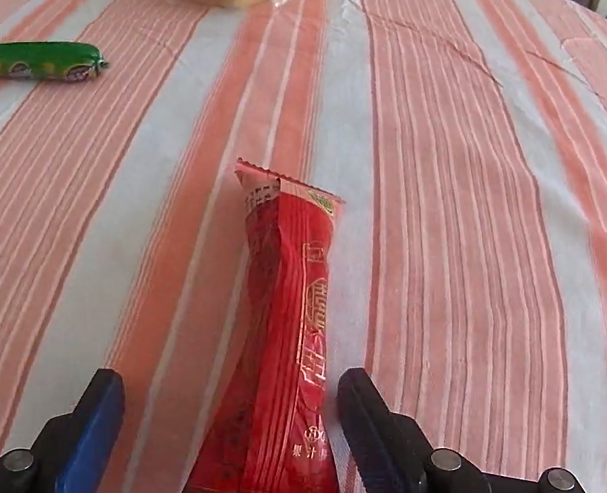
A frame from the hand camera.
Is the surface at (37, 301) at less than 17 centimetres from the camera?
Yes.
what's the real distance the surface at (460, 117) to the surface at (347, 71)
Use cm. Roughly is fine. Spell it out.
Seven centimetres.
How distant is the surface at (383, 412) from the surface at (1, 35), in cm? Roughly is fine. Spell it out.
Thirty-six centimetres.
distance camera the surface at (1, 35)
Use cm. Roughly is fine. Spell it out.
Twenty-four centimetres.
Quick one: depth of the surface at (347, 71), in cm? Roughly is fine. Spell it out.
Twenty-two centimetres.
does the surface at (227, 104) sit closer to the lens than the surface at (520, 453) does
No.
Of the two, the surface at (383, 412) and the surface at (460, 117), which is closest to the camera?
The surface at (383, 412).
